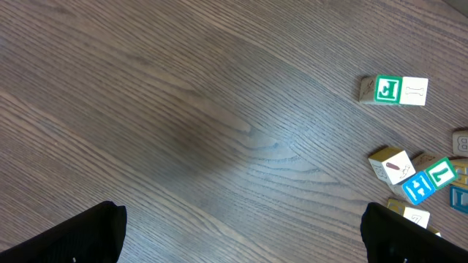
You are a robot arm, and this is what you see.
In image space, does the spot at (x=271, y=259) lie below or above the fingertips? below
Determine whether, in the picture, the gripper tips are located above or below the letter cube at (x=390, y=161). below
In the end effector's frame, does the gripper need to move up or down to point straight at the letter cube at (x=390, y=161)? down
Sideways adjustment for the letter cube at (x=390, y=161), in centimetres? 17.9 centimetres right
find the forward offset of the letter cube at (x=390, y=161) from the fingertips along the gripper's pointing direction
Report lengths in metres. around 0.157 metres
